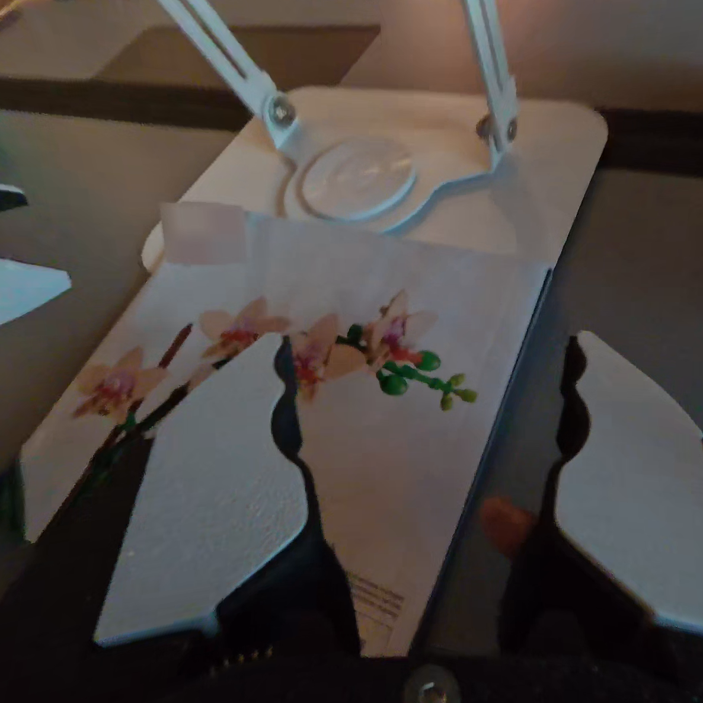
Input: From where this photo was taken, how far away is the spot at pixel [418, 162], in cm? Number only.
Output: 25.1
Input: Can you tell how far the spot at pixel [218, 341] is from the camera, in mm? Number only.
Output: 237
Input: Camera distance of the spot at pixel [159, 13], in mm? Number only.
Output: 509
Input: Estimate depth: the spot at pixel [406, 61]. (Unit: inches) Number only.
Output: 12.8
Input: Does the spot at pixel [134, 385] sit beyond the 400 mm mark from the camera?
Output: No.
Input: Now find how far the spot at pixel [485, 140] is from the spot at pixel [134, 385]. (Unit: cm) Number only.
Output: 19.9
